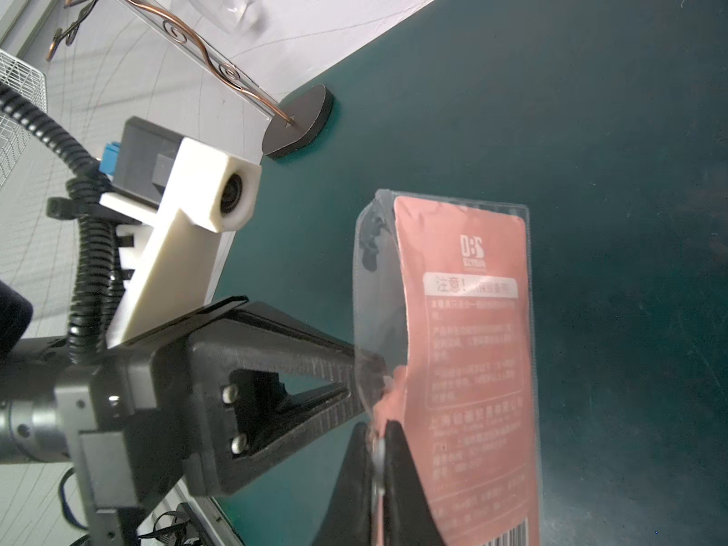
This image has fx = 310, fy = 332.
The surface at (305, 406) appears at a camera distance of 14 cm.
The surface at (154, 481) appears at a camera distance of 11 cm.
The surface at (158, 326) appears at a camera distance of 12 cm.
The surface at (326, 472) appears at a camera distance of 31 cm.
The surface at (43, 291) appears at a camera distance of 53 cm.
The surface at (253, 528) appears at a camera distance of 36 cm.
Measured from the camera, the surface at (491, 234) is 13 cm away.
